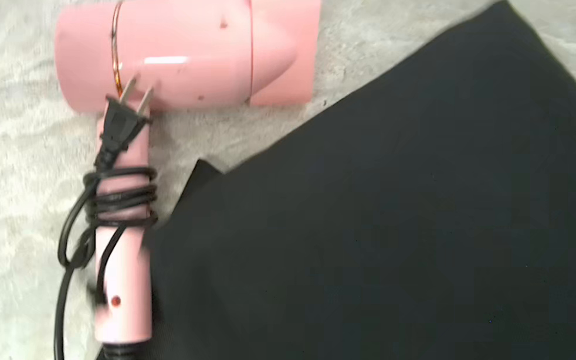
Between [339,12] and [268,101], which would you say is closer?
[268,101]

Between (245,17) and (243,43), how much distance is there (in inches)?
0.59

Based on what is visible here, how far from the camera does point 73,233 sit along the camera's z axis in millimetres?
221

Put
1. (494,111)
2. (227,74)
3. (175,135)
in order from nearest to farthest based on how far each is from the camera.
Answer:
(227,74) → (175,135) → (494,111)

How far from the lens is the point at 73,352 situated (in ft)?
0.676

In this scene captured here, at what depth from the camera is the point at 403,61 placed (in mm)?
278

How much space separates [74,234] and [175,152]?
8.0 cm

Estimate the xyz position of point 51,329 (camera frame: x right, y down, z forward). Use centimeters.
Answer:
(-13.8, 8.4, 20.7)

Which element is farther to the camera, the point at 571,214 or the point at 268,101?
the point at 571,214

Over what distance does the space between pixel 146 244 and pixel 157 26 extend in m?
0.112

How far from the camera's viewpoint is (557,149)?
0.268 meters

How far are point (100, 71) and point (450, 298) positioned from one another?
8.23 inches

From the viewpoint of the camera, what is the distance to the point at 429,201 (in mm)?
249

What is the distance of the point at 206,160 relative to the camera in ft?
0.798

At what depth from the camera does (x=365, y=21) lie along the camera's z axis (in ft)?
0.937

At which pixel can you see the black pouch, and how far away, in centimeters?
(452,273), 23.6 centimeters

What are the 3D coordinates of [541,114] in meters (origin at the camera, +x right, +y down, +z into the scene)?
(0.135, -0.035, 0.276)

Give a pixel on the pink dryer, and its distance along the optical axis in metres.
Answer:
(166,54), 0.195 metres

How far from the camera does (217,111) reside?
10.06 inches
